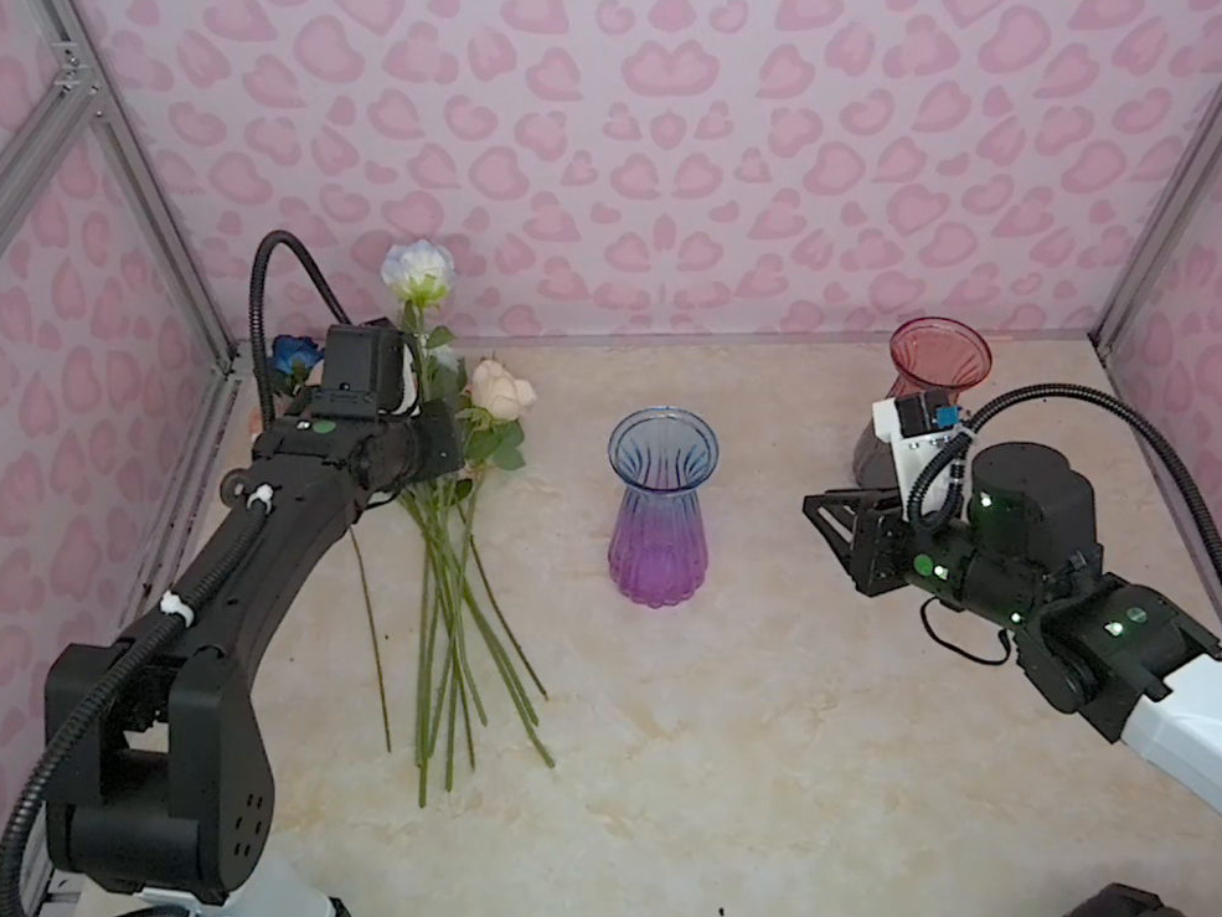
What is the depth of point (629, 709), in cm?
91.5
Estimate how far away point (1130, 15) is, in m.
0.936
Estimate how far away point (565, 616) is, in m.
0.981
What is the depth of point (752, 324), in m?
1.261
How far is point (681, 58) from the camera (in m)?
0.978
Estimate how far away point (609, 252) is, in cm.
116.5
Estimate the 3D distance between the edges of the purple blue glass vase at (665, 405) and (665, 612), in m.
0.239
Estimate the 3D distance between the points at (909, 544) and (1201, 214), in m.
0.701
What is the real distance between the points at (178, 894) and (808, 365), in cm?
93.2
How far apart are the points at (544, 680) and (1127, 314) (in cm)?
88.0
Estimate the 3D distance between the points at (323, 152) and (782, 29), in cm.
52.1
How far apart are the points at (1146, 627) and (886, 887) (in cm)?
40.3
